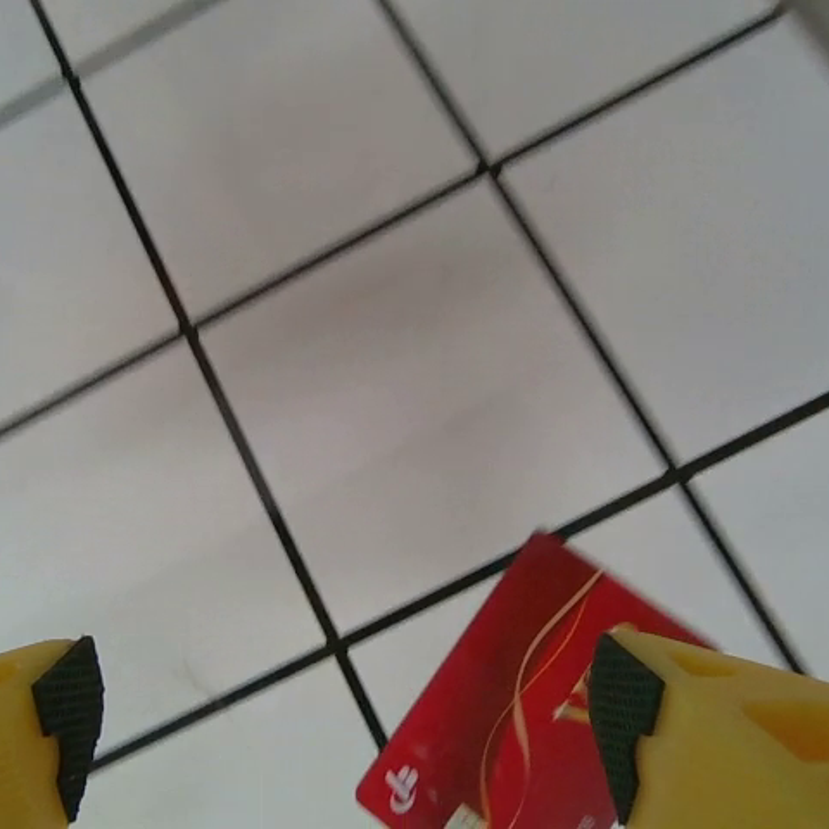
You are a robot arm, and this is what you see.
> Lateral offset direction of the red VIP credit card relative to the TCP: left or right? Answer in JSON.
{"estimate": "right"}
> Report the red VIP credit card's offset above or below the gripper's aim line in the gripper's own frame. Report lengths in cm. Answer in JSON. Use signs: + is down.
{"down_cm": 8}
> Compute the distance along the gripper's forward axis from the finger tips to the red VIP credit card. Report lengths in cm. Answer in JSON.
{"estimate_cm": 5}
